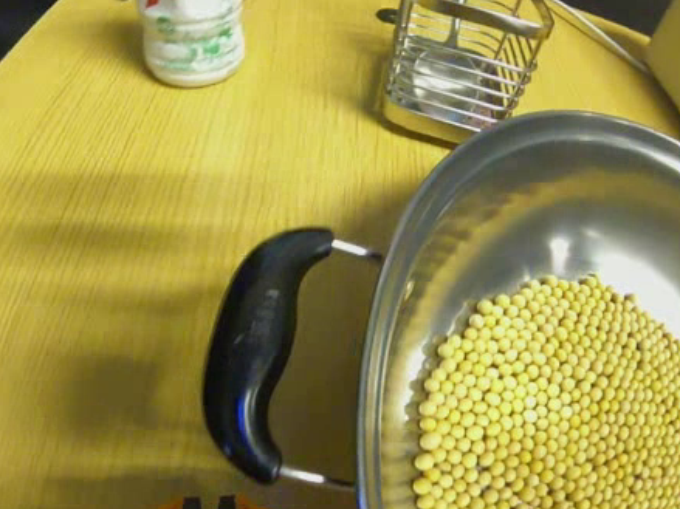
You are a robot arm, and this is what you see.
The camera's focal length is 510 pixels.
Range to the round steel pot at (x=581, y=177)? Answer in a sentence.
The round steel pot at (x=581, y=177) appears at a camera distance of 220 mm.
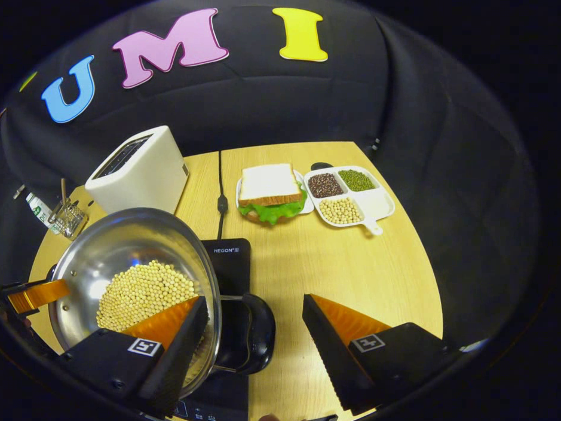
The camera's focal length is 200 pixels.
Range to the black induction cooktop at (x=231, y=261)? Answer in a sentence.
The black induction cooktop at (x=231, y=261) appears at a camera distance of 229 mm.
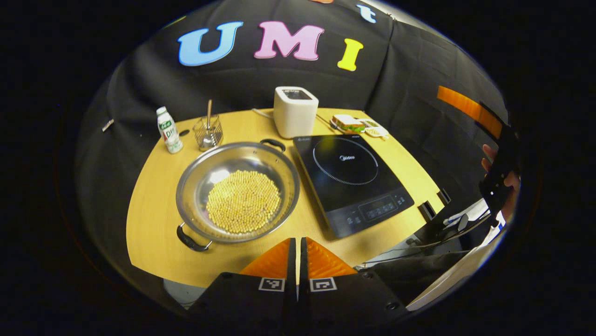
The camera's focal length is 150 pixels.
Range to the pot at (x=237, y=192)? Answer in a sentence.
The pot at (x=237, y=192) appears at a camera distance of 342 mm.
